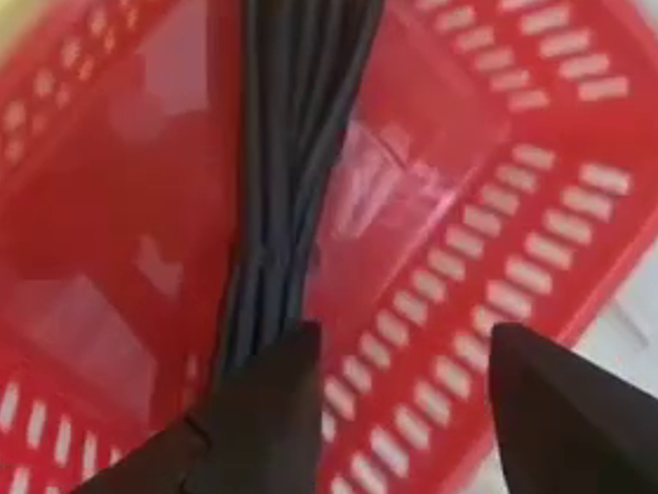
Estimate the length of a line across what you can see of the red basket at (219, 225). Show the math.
Real size ≈ 11.3 cm
Edges: (12, 49), (484, 452)
Size in the image = √((484 - 12)² + (452 - 49)²) = 621 px
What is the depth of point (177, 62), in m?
0.173
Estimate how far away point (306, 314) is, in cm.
19.3
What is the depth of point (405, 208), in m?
0.198
